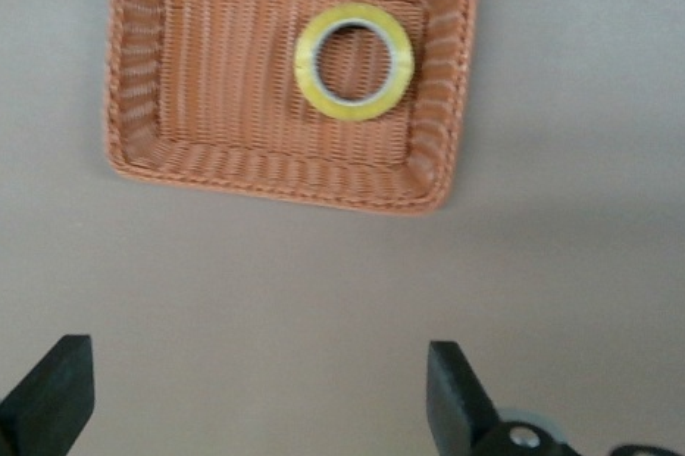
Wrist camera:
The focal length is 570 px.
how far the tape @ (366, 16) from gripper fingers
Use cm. 42.6
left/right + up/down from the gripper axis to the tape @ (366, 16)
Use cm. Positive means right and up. (7.5, 16.0)
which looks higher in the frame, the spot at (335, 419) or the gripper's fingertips the gripper's fingertips
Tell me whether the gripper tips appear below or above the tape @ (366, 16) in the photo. below
